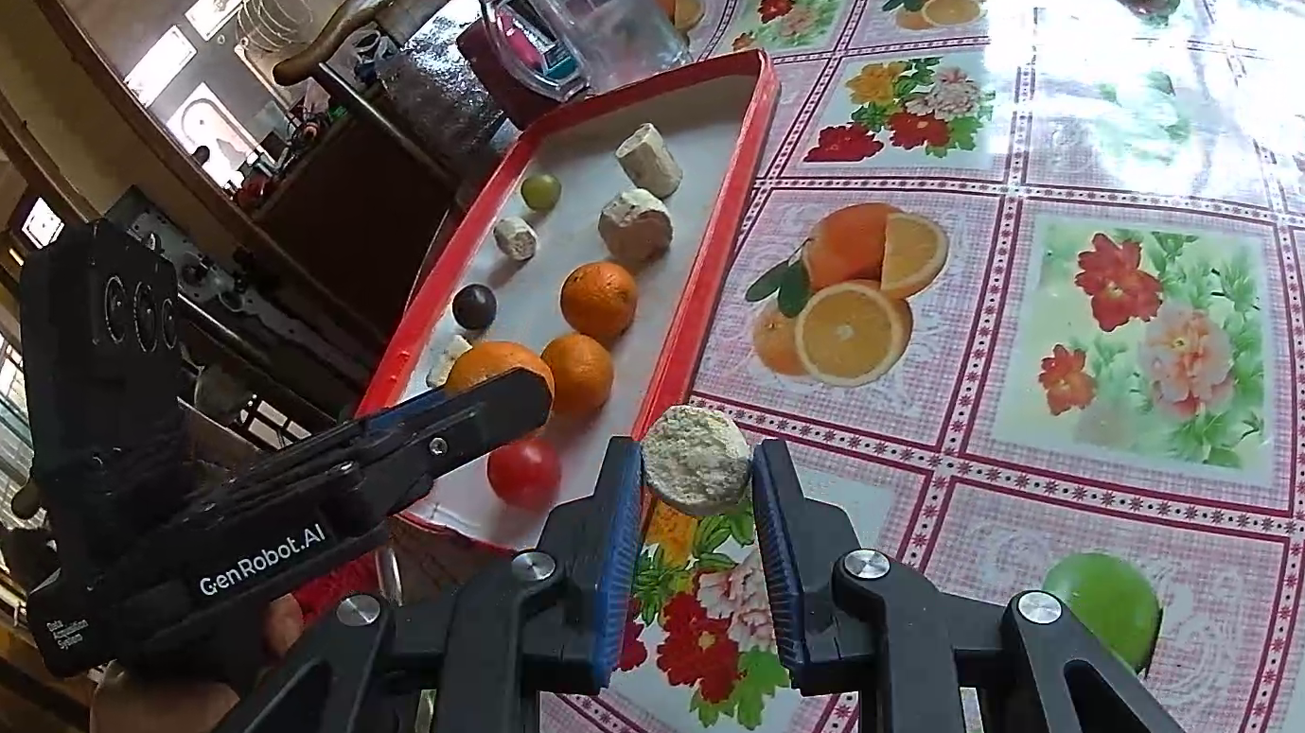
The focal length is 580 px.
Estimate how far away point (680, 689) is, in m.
0.157
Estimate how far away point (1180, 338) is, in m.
0.142
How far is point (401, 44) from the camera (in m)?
0.724
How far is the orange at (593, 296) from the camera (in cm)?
26.4
